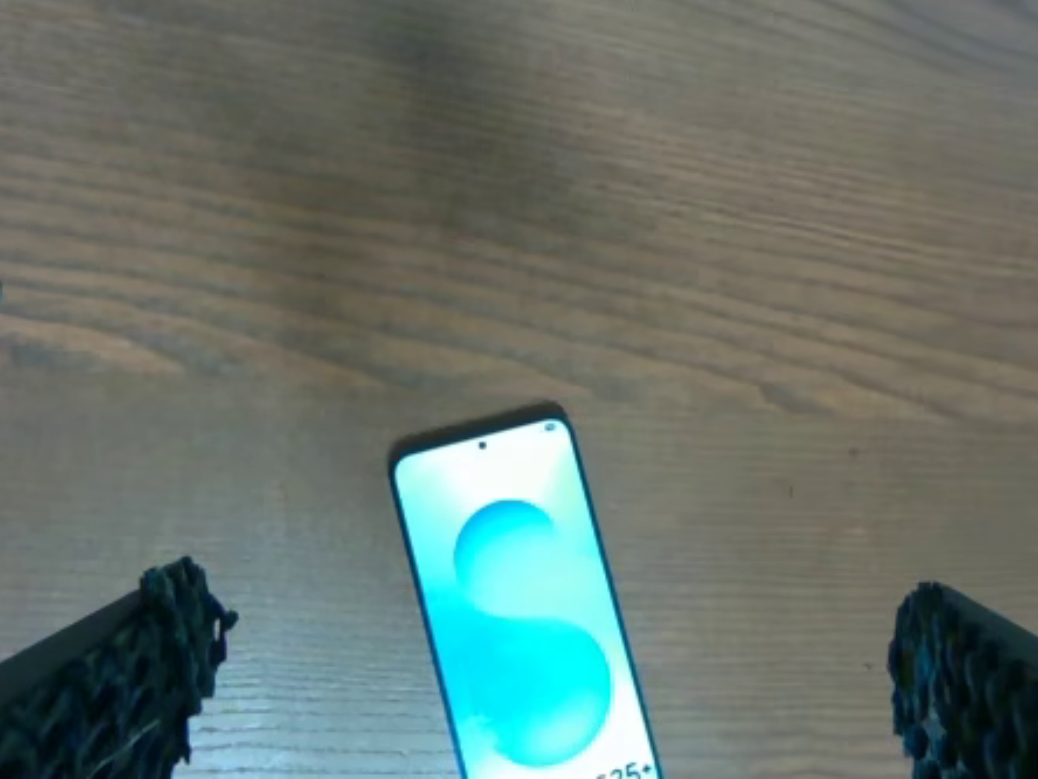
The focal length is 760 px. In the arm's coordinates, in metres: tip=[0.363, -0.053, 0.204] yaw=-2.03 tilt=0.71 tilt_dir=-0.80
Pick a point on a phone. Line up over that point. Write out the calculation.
Phone: at (545, 717)
Going straight down, the gripper lands at: (401, 549)
Gap right in the picture ≈ 0.057 m
Gap up in the picture ≈ -0.062 m
Picture right, in the arm's axes = (cos(yaw), sin(yaw)) = (cos(-2.03), sin(-2.03)) = (-0.443, -0.896)
Picture up, in the arm's axes = (-sin(yaw), cos(yaw)) = (0.896, -0.443)
Move = gap right × picture right + gap up × picture up = 0.057 × (-0.443, -0.896) + (-0.062) × (0.896, -0.443) = (-0.081, -0.024) m
Target = tip + move = (0.363, -0.053) + (-0.081, -0.024) = (0.282, -0.077) m
Distance to move = √((-0.081)² + (-0.024)²) = 0.084 m
Lined up to begin with (within 0.02 m)? 0.084 ≥ 0.02, so no
